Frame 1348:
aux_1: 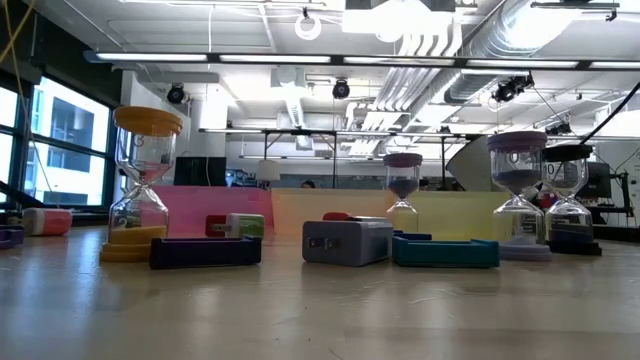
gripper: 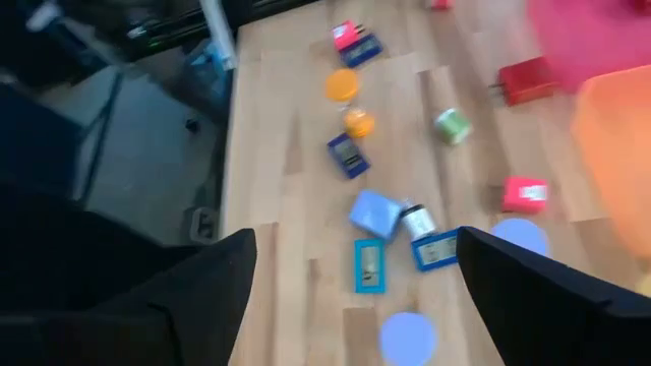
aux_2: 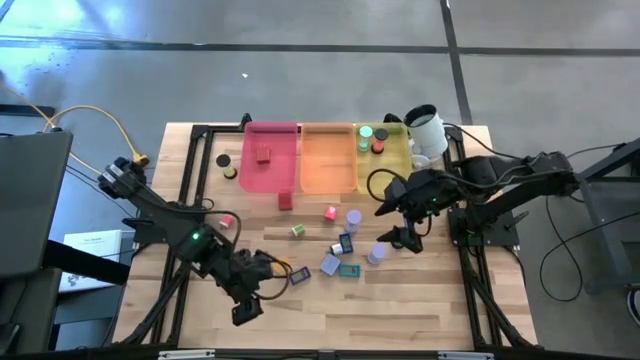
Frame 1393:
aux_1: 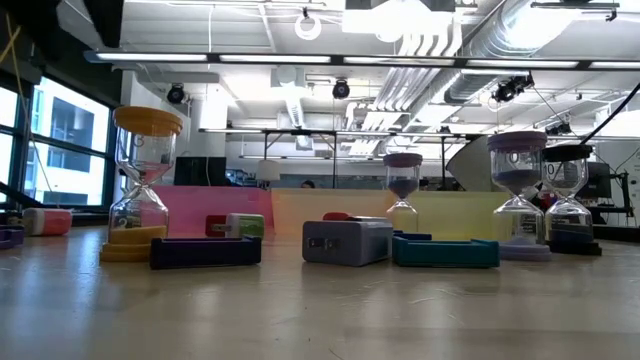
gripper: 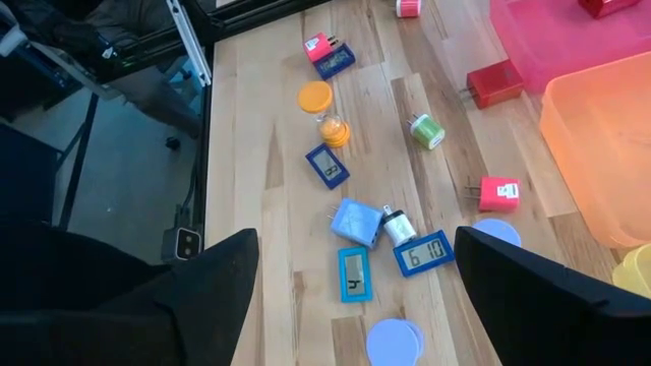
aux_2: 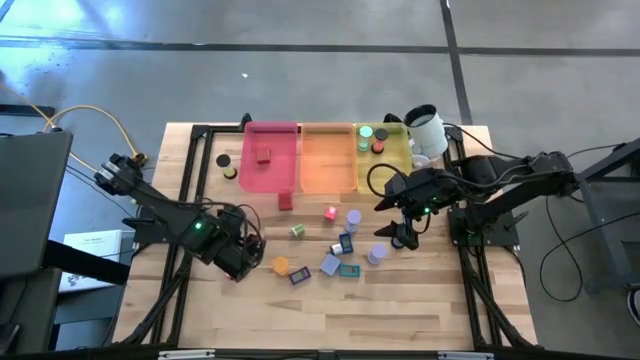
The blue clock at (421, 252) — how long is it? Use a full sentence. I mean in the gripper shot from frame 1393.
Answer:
The object referred to as the blue clock at (421, 252) is roughly 0.061 metres long.
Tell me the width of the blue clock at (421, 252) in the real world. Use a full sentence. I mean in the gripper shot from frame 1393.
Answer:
To grasp the blue clock at (421, 252), the gripper must open about 0.037 metres.
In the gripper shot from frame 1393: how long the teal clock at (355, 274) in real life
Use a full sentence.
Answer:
Based on the photo, the length of the teal clock at (355, 274) is estimated at 0.063 metres.
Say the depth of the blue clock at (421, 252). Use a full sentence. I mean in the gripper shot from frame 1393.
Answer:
The distance between the lens and the blue clock at (421, 252) is 0.380 metres.
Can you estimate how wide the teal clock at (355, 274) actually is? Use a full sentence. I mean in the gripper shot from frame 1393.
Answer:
The physical width of the teal clock at (355, 274) comes out to 0.038 metres.
